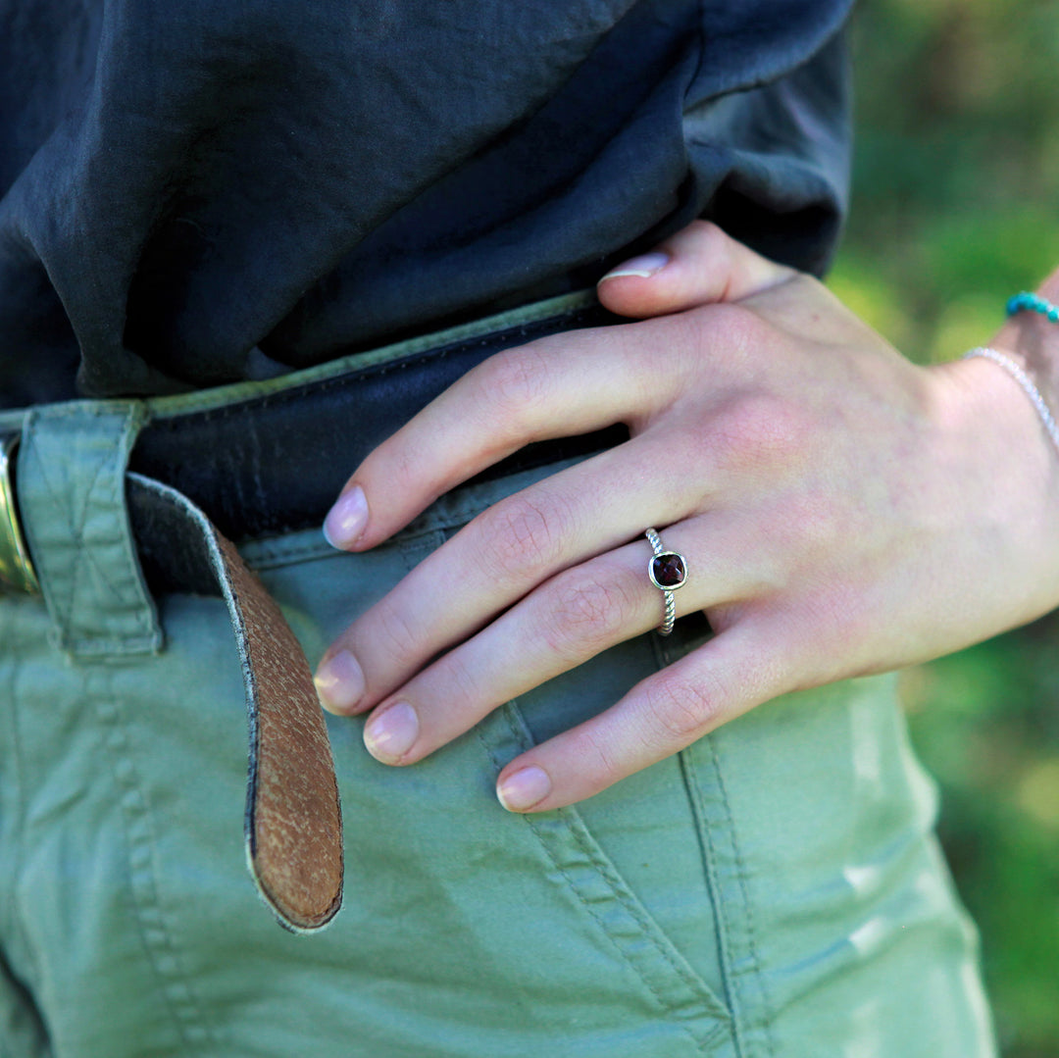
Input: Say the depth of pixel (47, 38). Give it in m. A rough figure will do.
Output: 0.30
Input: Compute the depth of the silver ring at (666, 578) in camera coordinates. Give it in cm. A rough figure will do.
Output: 29
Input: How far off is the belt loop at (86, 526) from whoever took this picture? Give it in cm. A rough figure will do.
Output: 30
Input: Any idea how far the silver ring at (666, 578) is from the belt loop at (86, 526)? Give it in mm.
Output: 107
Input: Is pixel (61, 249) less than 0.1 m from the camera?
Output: No.
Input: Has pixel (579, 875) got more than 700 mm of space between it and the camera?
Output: No.
